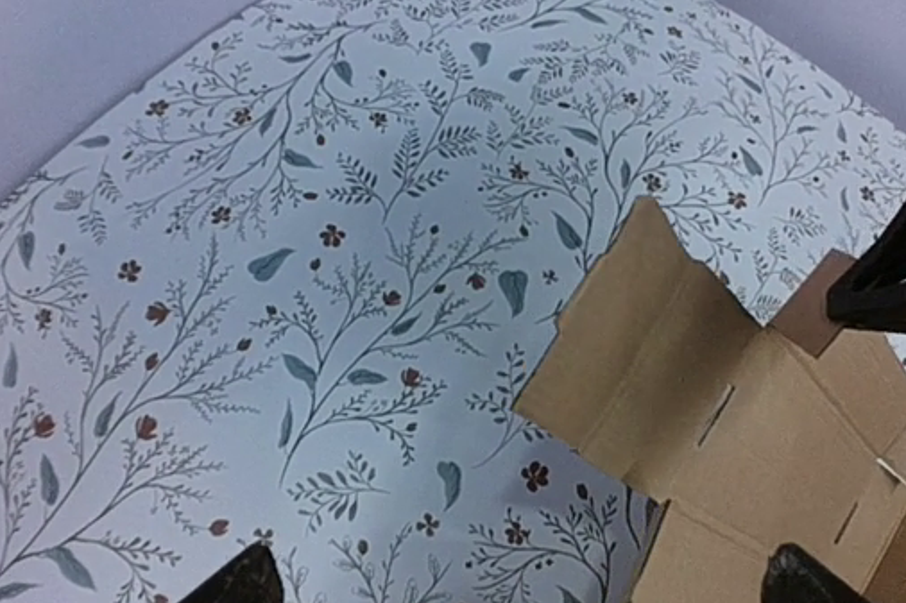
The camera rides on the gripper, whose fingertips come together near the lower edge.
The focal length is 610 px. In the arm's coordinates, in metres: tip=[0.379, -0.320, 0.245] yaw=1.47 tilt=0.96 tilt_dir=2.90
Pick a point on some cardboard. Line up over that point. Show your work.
Cardboard: at (767, 442)
Going straight down, the gripper lands at: (434, 584)
Error right in the image ≈ 0.145 m
Error up in the image ≈ 0.062 m
Image right, in the arm's axes = (cos(yaw), sin(yaw)) = (cos(1.47), sin(1.47)) = (0.101, 0.995)
Image up, in the arm's axes = (-sin(yaw), cos(yaw)) = (-0.995, 0.101)
Move = error right × image right + error up × image up = 0.145 × (0.101, 0.995) + 0.062 × (-0.995, 0.101) = (-0.047, 0.151) m
Target = tip + move = (0.379, -0.320) + (-0.047, 0.151) = (0.332, -0.169) m
Length of the move = √((-0.047)² + 0.151²) = 0.158 m
Lined up already (within 0.02 m)? 0.158 ≥ 0.02, so no
